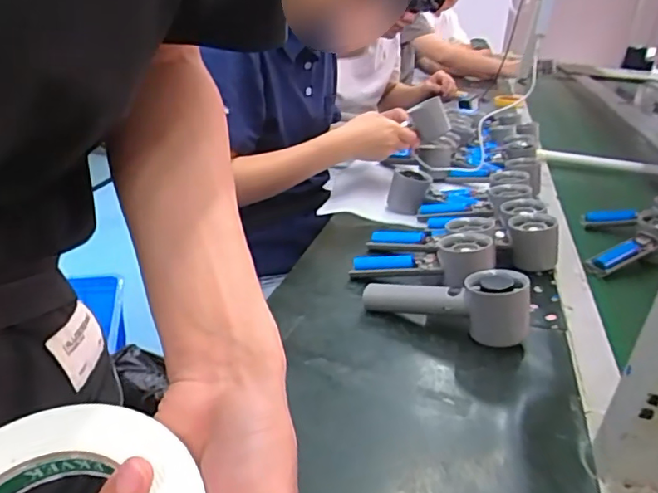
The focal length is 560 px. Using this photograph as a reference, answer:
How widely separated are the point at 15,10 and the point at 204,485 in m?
0.189

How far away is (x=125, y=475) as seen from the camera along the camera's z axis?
0.665ft

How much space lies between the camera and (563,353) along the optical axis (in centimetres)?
53.4

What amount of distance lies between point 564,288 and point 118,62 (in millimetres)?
554

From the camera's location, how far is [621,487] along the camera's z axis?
0.368 meters

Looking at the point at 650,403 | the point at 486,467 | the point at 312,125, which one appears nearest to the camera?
the point at 650,403

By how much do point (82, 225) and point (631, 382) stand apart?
36.3cm

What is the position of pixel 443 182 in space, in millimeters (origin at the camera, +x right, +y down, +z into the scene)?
(205, -115, 1011)

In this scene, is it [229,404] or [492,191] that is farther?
[492,191]

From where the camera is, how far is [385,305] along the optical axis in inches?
23.70

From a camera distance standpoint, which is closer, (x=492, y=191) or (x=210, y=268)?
(x=210, y=268)

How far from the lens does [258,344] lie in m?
0.261

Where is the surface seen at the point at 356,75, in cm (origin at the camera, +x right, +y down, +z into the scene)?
(8.0, -49.1, 161.5)

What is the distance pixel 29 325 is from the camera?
0.340 meters

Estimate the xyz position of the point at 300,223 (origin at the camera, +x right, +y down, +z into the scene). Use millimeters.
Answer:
(-43, -34, 840)

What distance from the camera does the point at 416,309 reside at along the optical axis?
22.67 inches

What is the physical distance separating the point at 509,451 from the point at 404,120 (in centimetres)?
62.8

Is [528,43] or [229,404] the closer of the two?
[229,404]

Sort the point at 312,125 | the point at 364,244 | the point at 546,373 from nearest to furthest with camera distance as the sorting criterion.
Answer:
the point at 546,373 → the point at 364,244 → the point at 312,125

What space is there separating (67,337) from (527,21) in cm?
208.2

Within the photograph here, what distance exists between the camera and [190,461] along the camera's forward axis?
0.225 meters

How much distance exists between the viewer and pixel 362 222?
0.802m

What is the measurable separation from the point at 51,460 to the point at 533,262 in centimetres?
58.2
